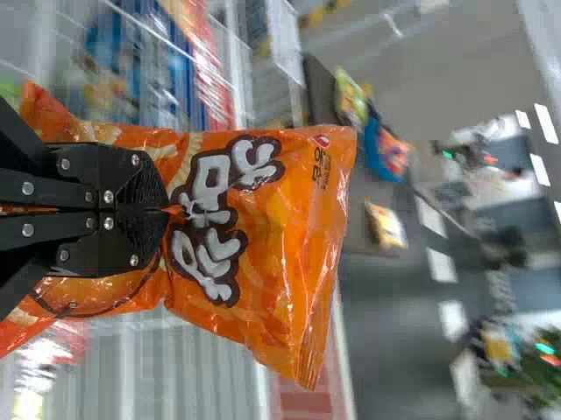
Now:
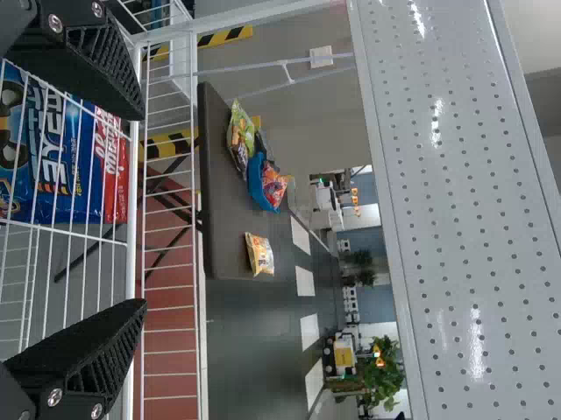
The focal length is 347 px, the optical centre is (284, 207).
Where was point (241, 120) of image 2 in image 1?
[348, 86]
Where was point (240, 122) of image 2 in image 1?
[347, 88]
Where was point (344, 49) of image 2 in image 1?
out of view
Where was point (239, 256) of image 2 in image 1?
[363, 229]
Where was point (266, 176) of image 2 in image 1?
[383, 142]
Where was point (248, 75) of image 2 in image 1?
[351, 43]
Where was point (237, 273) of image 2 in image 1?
[364, 245]
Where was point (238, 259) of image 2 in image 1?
[363, 231]
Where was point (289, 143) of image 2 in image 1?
[405, 106]
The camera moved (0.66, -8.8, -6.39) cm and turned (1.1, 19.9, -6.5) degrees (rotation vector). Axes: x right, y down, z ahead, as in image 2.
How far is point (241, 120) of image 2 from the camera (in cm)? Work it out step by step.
In image 1: (348, 86)
Lens distortion: small
Corrected for the turn = (348, 86) rotated by (-1.1, -19.9, 6.5) degrees = (239, 96)
Disparity in y = 96 - 120 = -24 px
Pixels from centre = 96 - 207 = -111 px
Depth = (focal length * move down - pixels from centre * move ahead) / disparity = (347 * (-8.8) - (-111) * (-6.39)) / (-24) = (-3053.6 - 709.29) / (-24) = -3762.89 / (-24) = 156.8 cm
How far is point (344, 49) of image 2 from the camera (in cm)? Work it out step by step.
In image 1: out of view, so can't triangulate
Depth ≈ 178.9 cm
